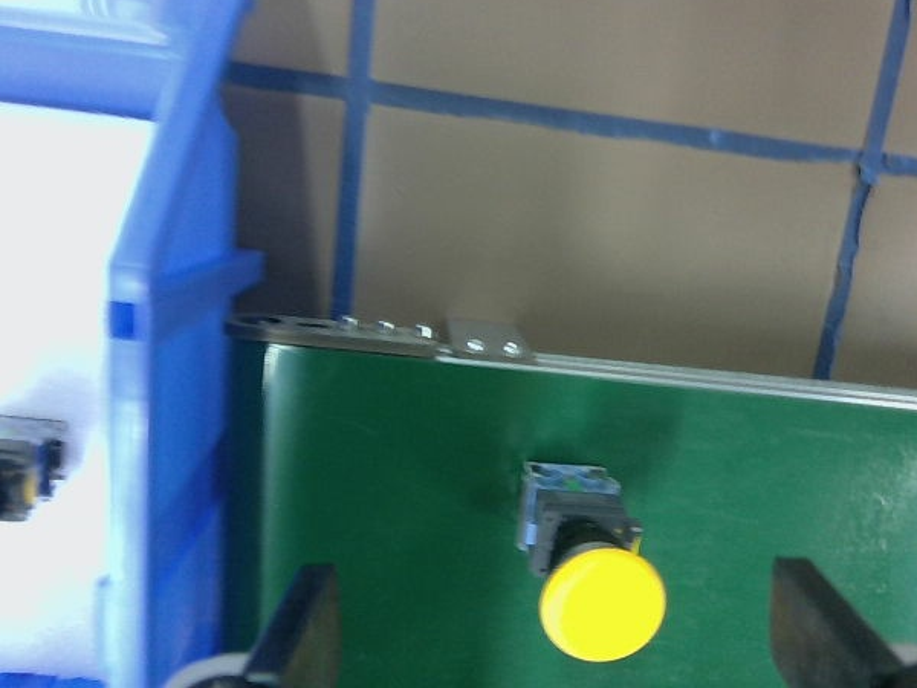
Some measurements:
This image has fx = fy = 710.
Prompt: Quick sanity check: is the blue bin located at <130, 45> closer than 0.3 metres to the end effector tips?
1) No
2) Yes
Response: 2)

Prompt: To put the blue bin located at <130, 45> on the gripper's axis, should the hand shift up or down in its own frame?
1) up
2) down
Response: 1)

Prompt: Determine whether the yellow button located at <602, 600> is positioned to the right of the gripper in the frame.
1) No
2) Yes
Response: 2)

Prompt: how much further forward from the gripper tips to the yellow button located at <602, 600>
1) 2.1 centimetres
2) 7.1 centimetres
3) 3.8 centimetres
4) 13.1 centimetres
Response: 2)

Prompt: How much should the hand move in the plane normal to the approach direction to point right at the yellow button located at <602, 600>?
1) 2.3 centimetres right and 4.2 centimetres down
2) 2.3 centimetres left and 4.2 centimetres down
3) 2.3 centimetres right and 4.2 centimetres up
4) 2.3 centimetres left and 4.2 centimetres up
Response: 1)

